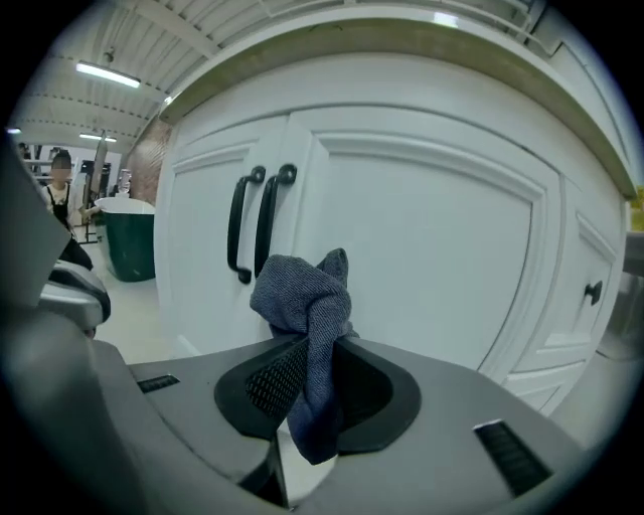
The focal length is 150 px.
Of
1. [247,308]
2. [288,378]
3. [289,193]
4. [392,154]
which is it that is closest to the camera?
[288,378]

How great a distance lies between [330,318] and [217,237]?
167 millimetres

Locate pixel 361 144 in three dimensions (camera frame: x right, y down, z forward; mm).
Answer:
(32, -90, 104)

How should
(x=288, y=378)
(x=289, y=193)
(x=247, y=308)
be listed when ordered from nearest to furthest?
(x=288, y=378)
(x=289, y=193)
(x=247, y=308)

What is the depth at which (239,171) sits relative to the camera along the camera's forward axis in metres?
0.148

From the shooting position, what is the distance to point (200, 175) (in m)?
0.171

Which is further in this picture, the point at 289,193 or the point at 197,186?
the point at 197,186

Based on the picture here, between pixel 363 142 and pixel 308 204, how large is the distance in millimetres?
69

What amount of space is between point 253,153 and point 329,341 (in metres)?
0.192

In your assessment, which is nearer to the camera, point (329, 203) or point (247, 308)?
point (329, 203)

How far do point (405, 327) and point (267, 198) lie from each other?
0.504 feet

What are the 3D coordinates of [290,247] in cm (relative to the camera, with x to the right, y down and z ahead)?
(-2.7, -0.7, 13.1)

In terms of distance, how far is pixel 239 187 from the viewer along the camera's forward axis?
12.1cm

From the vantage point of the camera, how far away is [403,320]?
4.43 inches

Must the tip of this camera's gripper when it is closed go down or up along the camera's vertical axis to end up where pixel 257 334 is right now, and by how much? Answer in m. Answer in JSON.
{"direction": "down", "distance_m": 0.040}

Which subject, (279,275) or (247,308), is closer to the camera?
(279,275)

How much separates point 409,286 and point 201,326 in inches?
12.28

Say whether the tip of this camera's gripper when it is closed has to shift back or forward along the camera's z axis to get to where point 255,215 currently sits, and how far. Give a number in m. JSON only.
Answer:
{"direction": "forward", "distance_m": 0.036}

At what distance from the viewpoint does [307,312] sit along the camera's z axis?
0.320ft

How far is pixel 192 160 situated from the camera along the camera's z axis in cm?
17.1

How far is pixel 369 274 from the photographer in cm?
11.7

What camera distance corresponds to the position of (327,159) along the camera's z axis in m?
0.115

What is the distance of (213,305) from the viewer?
188 mm

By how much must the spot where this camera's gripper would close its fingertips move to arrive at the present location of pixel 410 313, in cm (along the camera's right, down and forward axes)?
(8.0, -0.6, 0.4)

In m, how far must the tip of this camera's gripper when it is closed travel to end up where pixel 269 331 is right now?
0.074

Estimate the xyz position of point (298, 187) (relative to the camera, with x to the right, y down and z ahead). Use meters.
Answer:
(-0.020, -0.059, 0.123)
